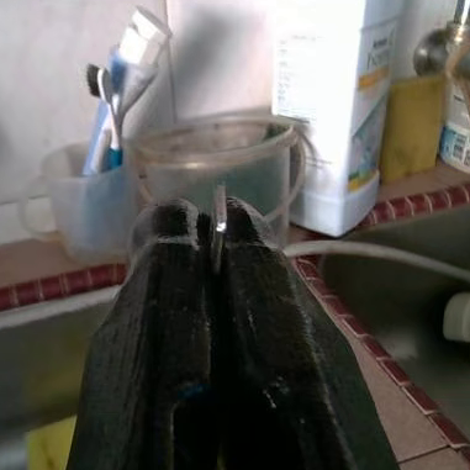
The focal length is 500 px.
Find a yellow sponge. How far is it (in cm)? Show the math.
Pixel: (413, 121)
Endpoints: (406, 176), (419, 78)
Apparent size = √((419 - 406)² + (176 - 78)²) = 99 px
Real size ≈ 9.5 cm
Distance = focal length × real size / apparent size = 500 × 9.5 / 99 = 48.0 cm
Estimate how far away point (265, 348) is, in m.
0.06
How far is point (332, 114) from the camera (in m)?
0.36
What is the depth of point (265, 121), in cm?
39.8
